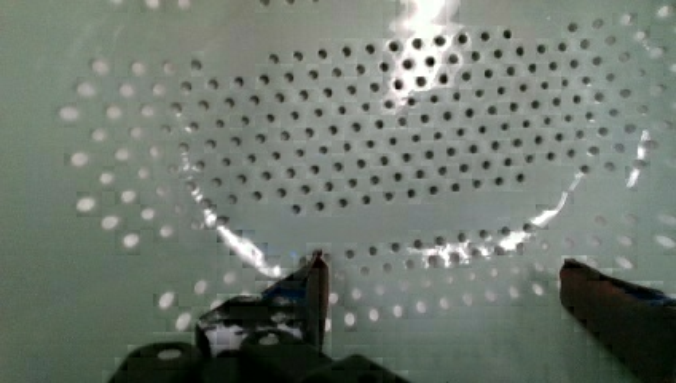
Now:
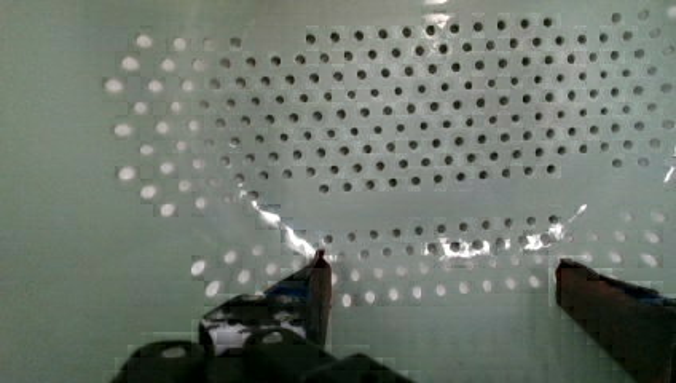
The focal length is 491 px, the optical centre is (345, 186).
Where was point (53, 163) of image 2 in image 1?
out of view
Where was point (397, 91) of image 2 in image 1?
out of view
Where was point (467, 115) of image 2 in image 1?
out of view
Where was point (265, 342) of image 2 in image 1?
on the gripper
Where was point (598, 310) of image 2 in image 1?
on the gripper
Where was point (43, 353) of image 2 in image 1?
out of view
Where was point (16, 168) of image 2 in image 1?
out of view
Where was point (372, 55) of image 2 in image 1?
out of view
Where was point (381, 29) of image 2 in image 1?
out of view
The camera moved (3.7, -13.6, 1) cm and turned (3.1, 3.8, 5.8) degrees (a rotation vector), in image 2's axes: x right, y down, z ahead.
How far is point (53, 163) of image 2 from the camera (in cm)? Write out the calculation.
Match in image 1: out of view, so can't triangulate
Depth by eye ~ 17.6 cm
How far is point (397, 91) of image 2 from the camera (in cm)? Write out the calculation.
Match in image 1: out of view, so can't triangulate
Depth by eye ~ 17.9 cm
